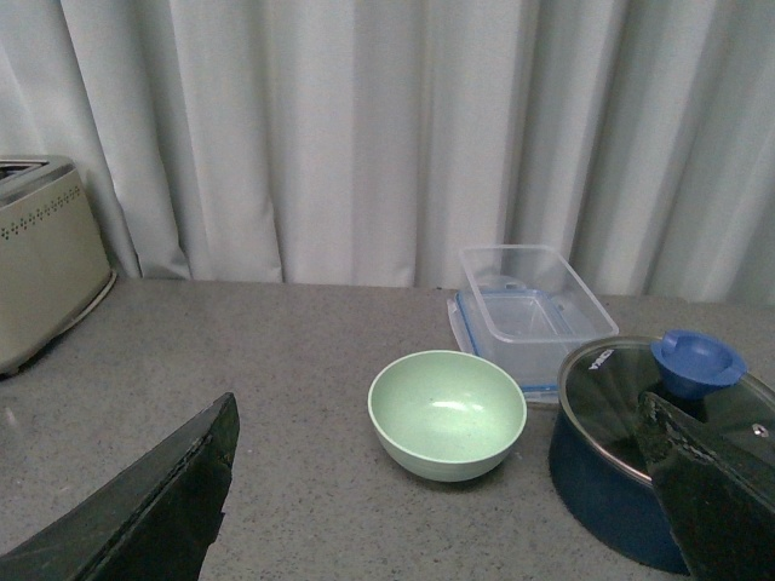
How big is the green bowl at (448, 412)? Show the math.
Actual size: about 13.1 cm
Opposite edges: (371, 416), (526, 416)
Apparent size = 526 - 371 = 155 px
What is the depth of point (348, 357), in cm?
56.6
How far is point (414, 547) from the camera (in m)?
0.362
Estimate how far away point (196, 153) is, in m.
0.600
